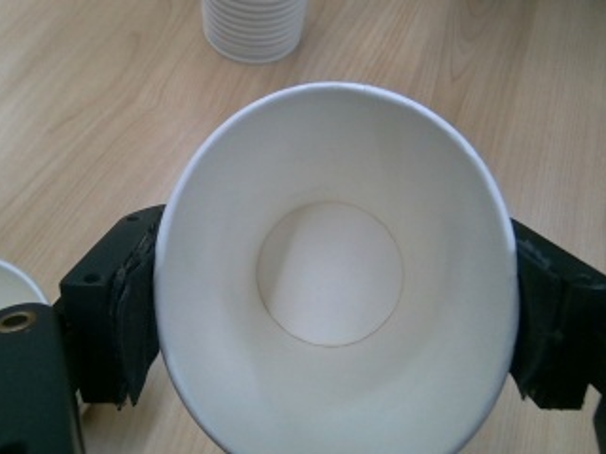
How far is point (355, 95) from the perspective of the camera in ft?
0.285

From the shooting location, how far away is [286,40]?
11.14 inches

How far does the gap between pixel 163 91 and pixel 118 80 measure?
1.25 inches

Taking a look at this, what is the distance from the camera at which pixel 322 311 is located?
0.428ft

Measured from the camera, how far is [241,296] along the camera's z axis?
11.7 cm

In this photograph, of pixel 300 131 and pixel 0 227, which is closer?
pixel 300 131

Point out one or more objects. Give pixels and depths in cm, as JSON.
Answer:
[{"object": "cup", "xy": [332, 275], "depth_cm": 13.2}]

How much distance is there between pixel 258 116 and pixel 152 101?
0.679 ft

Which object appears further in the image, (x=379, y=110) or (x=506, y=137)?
(x=506, y=137)

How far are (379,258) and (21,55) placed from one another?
0.281 m

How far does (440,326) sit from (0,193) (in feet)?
0.799

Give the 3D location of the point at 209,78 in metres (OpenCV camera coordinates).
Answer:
(-0.065, -0.102, 0.278)

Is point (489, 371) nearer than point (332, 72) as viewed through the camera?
Yes

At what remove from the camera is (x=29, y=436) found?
0.044 meters

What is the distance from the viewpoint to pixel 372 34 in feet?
1.042

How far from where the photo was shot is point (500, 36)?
13.28 inches

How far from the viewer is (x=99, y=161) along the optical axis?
0.240 meters

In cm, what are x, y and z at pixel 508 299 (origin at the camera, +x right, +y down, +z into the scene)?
(3.9, 1.4, 8.1)
